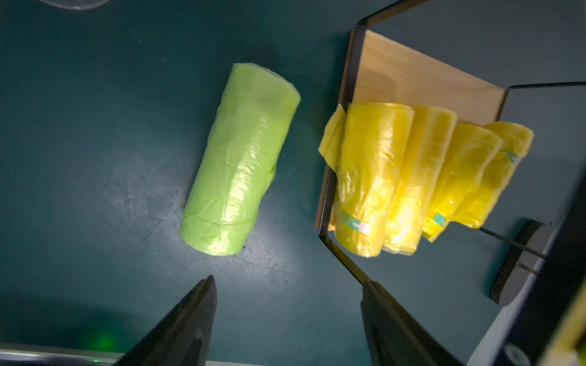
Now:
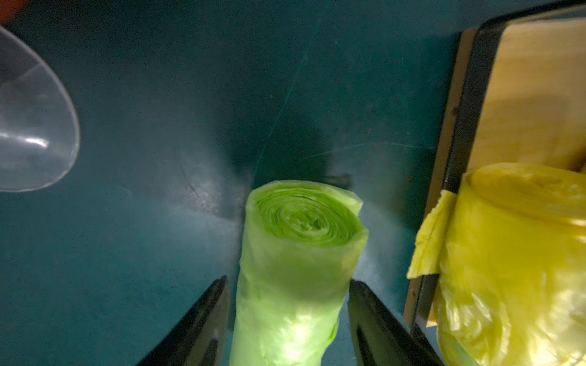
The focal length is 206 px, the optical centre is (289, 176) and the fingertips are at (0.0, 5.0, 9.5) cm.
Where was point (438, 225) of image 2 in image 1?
[337, 132]
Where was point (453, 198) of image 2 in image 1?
[345, 115]
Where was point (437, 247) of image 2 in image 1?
[336, 150]
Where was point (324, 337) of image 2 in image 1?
[269, 166]
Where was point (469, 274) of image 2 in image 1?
[350, 153]
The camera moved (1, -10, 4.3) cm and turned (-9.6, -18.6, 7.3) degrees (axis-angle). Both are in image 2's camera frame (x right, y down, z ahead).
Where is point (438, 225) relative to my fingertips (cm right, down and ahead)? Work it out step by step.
In image 1: (337, 132)
Lens distortion: small
Corrected for the turn = (337, 132) rotated by (9.6, 18.6, -7.3) degrees = (412, 73)
Shift in y = 73 - 225 = -152 px
Pixels from centre = 73 - 176 = -103 px
Depth = (focal length * move down - pixels from centre * move ahead) / shift = (206 * (-10) - (-103) * 4.3) / (-152) = (-2060 - (-442.9)) / (-152) = -1617.1 / (-152) = 10.6 cm
Right of the camera = (x - centre x) * depth / focal length = (438 - 289) * 10.6 / 206 = 7.7 cm
Down from the camera = (y - centre y) * depth / focal length = (225 - 176) * 10.6 / 206 = 2.5 cm
From the fingertips = (right, down, depth) - fingertips = (7.7, 2.5, 10.6) - (0.0, 5.0, 9.5) = (7.7, -2.5, 1.1) cm
Would closing now pinch that exact spot? no
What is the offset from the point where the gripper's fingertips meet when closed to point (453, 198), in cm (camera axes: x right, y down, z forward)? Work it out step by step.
In image 1: (345, 115)
Lens distortion: small
Corrected for the turn = (345, 115) rotated by (9.6, 18.6, -7.3) degrees = (422, 48)
Shift in y = 48 - 198 = -150 px
Pixels from centre = 48 - 176 = -128 px
Depth = (focal length * move down - pixels from centre * move ahead) / shift = (206 * (-10) - (-128) * 4.3) / (-150) = (-2060 - (-550.4)) / (-150) = -1509.6 / (-150) = 10.1 cm
Right of the camera = (x - centre x) * depth / focal length = (453 - 289) * 10.1 / 206 = 8.0 cm
Down from the camera = (y - centre y) * depth / focal length = (198 - 176) * 10.1 / 206 = 1.1 cm
From the fingertips = (right, down, depth) - fingertips = (8.0, 1.1, 10.1) - (0.0, 5.0, 9.5) = (8.0, -3.9, 0.6) cm
Would closing now pinch that exact spot? no
